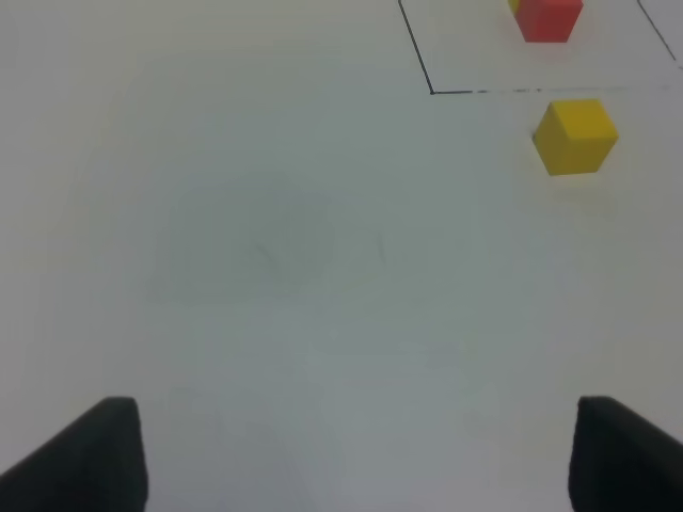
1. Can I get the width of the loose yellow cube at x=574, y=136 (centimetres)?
6.2 centimetres
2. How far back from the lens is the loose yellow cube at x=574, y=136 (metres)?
0.461 metres
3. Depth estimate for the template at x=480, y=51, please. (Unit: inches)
22.3 inches
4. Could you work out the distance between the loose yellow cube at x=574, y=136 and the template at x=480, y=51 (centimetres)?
14.7 centimetres
